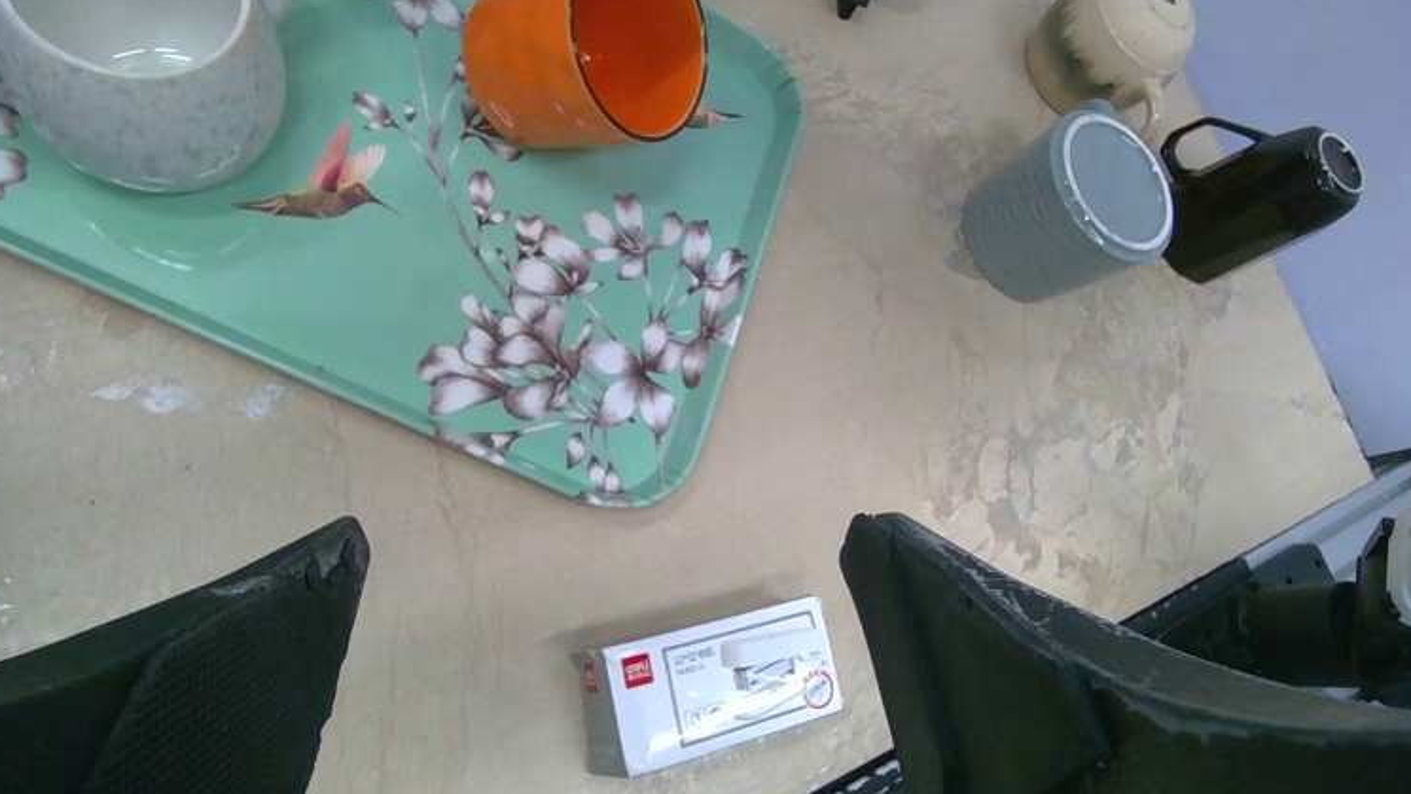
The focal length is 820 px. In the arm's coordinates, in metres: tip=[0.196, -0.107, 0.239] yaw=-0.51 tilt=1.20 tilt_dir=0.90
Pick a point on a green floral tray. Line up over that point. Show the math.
Green floral tray: at (502, 292)
Going straight down, the gripper lands at: (442, 615)
Error right in the image ~ 0.014 m
Error up in the image ~ 0.152 m
Image right, in the arm's axes = (cos(yaw), sin(yaw)) = (cos(-0.51), sin(-0.51)) = (0.873, -0.488)
Image up, in the arm's axes = (-sin(yaw), cos(yaw)) = (0.488, 0.873)
Move = error right * image right + error up * image up = 0.014 * (0.873, -0.488) + 0.152 * (0.488, 0.873) = (0.086, 0.126) m
Goal = tip + move = (0.196, -0.107) + (0.086, 0.126) = (0.282, 0.019) m
Length of the move = sqrt(0.086**2 + 0.126**2) = 0.153 m
Lined up before the move (within 0.02 m)? 0.153 >= 0.02, so no
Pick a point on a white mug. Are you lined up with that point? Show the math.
White mug: at (133, 16)
Going straight down, the gripper lands at: (442, 615)
Error right in the image ~ -0.148 m
Error up in the image ~ 0.219 m
Image right, in the arm's axes = (cos(yaw), sin(yaw)) = (cos(-0.51), sin(-0.51)) = (0.873, -0.488)
Image up, in the arm's axes = (-sin(yaw), cos(yaw)) = (0.488, 0.873)
Move = error right * image right + error up * image up = -0.148 * (0.873, -0.488) + 0.219 * (0.488, 0.873) = (-0.022, 0.263) m
Goal = tip + move = (0.196, -0.107) + (-0.022, 0.263) = (0.174, 0.156) m
Length of the move = sqrt((-0.022)**2 + 0.263**2) = 0.264 m
Lined up (within 0.02 m)? 0.264 >= 0.02, so no
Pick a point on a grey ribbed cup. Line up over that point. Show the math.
Grey ribbed cup: at (1071, 215)
Going straight down, the gripper lands at: (442, 615)
Error right in the image ~ 0.324 m
Error up in the image ~ 0.227 m
Image right, in the arm's axes = (cos(yaw), sin(yaw)) = (cos(-0.51), sin(-0.51)) = (0.873, -0.488)
Image up, in the arm's axes = (-sin(yaw), cos(yaw)) = (0.488, 0.873)
Move = error right * image right + error up * image up = 0.324 * (0.873, -0.488) + 0.227 * (0.488, 0.873) = (0.394, 0.040) m
Goal = tip + move = (0.196, -0.107) + (0.394, 0.040) = (0.590, -0.067) m
Length of the move = sqrt(0.394**2 + 0.040**2) = 0.396 m
Lined up before the move (within 0.02 m)? 0.396 >= 0.02, so no
